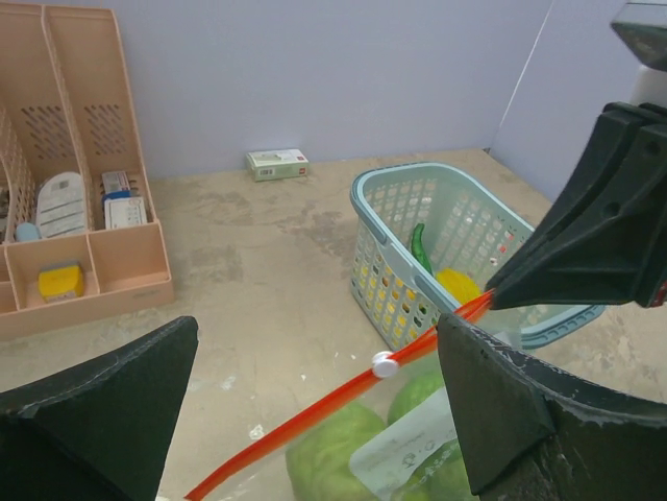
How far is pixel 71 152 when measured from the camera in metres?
0.659

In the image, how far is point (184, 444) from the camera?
41.1cm

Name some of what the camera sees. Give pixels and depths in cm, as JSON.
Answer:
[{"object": "white slider", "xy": [387, 364], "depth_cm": 24.1}, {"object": "teal basket", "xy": [412, 193], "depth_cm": 58.6}, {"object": "green chili", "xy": [420, 248], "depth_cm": 62.1}]

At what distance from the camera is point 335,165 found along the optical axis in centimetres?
88.5

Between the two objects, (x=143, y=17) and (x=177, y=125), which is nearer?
(x=143, y=17)

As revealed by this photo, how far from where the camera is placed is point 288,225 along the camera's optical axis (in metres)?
0.701

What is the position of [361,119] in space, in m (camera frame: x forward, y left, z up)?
(0.872, -0.048, 0.289)

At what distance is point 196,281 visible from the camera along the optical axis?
576 millimetres

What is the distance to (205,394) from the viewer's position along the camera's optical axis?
17.89 inches

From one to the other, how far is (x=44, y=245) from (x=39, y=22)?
30.9 centimetres

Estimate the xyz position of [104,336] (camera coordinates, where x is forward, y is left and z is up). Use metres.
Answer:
(0.488, 0.284, -0.100)

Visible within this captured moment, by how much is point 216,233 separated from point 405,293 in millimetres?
352

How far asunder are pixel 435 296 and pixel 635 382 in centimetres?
39.0

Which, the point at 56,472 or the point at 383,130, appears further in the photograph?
the point at 383,130

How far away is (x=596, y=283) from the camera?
0.776ft

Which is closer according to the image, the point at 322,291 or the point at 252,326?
the point at 252,326

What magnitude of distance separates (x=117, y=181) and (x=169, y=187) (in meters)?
0.084

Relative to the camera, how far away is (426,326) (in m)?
0.440
